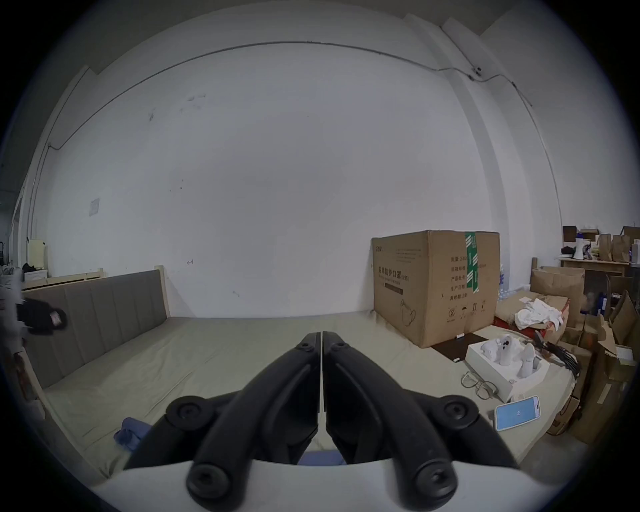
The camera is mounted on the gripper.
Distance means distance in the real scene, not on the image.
The vector from pixel [449, 233] to pixel [446, 194] has a length of 94 cm.
From the lens, pixel [176, 217] is about 109 cm away.
The camera depth at pixel [172, 365] is 52 cm.
